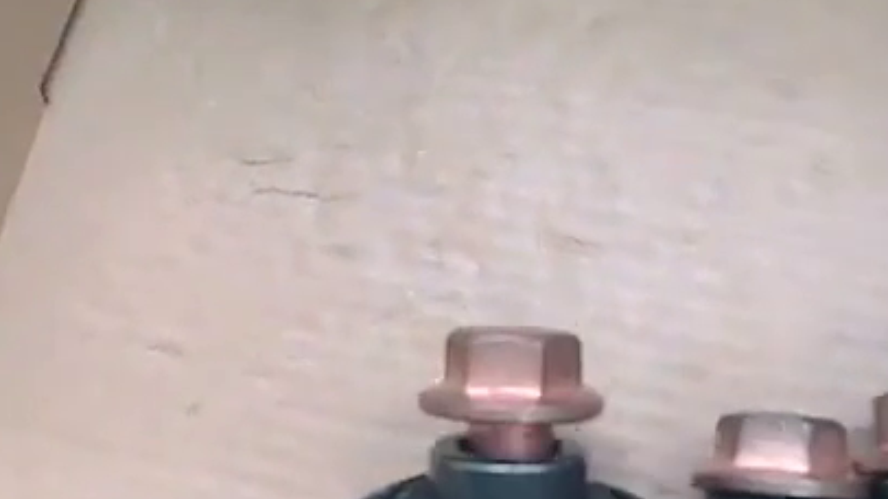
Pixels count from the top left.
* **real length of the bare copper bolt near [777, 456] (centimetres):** 1.8
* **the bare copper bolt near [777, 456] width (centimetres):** 1.0
